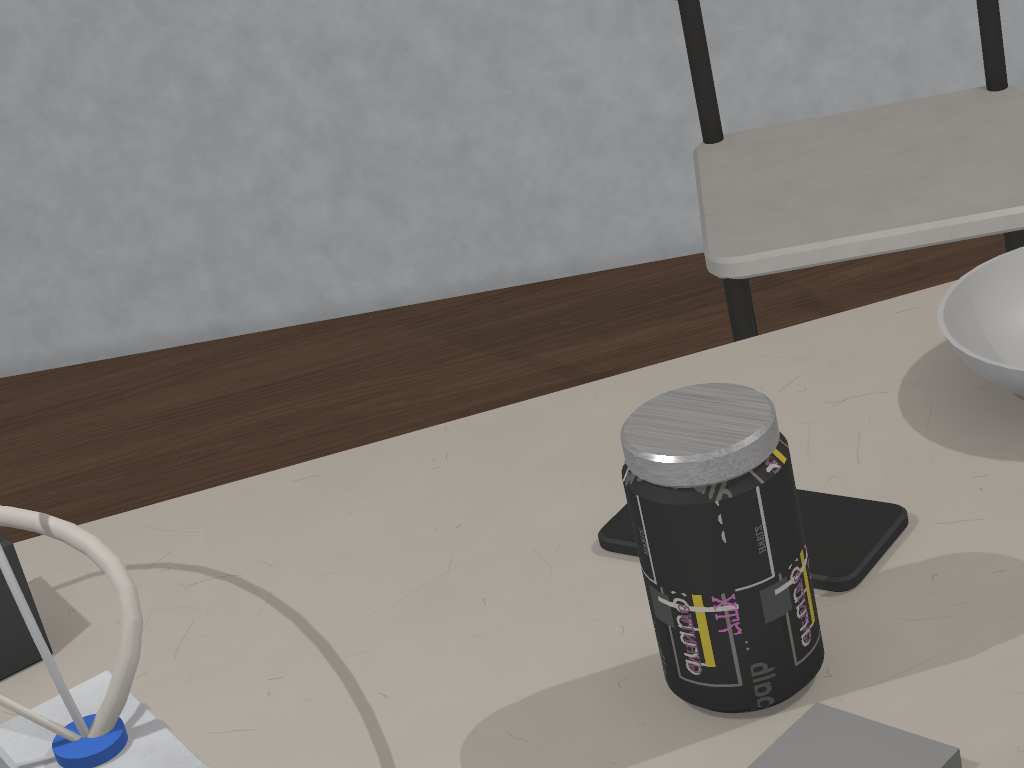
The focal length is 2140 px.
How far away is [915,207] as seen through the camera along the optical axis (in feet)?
8.37

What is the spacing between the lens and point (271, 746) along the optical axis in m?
0.97

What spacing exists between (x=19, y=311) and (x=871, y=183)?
1757 millimetres

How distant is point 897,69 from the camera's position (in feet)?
11.62

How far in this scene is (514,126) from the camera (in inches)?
142.07

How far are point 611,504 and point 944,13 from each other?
257.1 centimetres

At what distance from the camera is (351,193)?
3.67 m

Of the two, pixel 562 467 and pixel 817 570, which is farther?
pixel 562 467

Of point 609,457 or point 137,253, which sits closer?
point 609,457

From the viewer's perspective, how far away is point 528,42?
3.54 meters

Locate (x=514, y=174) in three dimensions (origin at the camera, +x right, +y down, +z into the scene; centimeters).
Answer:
(0.4, -35.7, 364.8)

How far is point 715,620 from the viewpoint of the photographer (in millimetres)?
891

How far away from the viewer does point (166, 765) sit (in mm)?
736

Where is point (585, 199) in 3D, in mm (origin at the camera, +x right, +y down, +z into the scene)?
(126, -316, 3664)

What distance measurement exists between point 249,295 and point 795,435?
272.2 cm

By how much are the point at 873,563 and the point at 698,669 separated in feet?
0.42

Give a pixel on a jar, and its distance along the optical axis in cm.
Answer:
(721,547), 87.4 cm

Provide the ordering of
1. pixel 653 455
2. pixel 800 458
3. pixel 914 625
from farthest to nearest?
pixel 800 458 > pixel 914 625 > pixel 653 455
